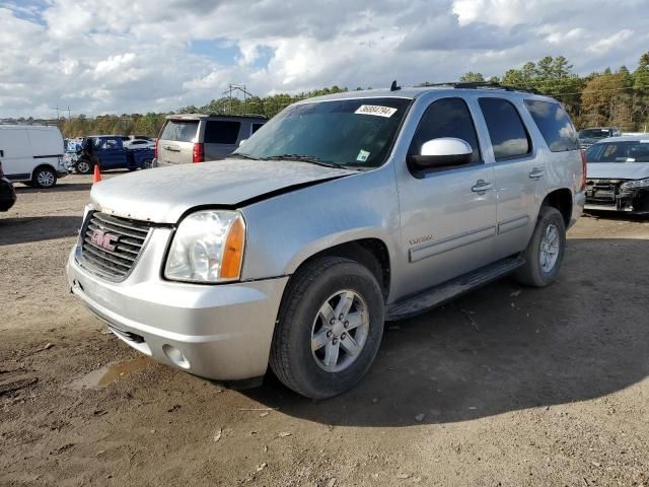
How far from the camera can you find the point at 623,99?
63531mm

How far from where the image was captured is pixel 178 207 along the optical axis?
2.71 meters

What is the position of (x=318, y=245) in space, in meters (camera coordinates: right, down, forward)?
(-0.03, 0.01, 2.89)

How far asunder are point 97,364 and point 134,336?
0.99 metres

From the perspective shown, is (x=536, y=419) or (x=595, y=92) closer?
(x=536, y=419)

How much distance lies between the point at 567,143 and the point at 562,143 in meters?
0.16

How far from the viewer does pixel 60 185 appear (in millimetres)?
18594

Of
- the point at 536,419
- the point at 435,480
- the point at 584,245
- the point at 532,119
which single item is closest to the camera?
the point at 435,480

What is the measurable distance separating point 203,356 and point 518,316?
10.0 feet

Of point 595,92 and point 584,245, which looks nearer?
point 584,245

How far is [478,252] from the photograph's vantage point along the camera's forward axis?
167 inches

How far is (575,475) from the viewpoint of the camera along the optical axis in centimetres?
250

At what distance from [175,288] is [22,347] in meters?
2.15

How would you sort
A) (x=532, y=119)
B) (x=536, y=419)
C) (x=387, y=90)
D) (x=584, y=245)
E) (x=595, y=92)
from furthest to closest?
(x=595, y=92) → (x=584, y=245) → (x=532, y=119) → (x=387, y=90) → (x=536, y=419)

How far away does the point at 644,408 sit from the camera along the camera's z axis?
3.09m

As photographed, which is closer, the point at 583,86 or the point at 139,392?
the point at 139,392

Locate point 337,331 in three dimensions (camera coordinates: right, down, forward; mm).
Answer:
(76, 526, 3139)

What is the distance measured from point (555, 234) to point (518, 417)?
114 inches

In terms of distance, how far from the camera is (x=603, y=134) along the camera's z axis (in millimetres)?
24500

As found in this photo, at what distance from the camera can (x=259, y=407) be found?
10.3 ft

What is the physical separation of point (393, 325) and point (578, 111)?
7593 cm

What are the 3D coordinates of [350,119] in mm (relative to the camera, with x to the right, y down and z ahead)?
(192, -923, 3891)

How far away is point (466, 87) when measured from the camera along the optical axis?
450cm
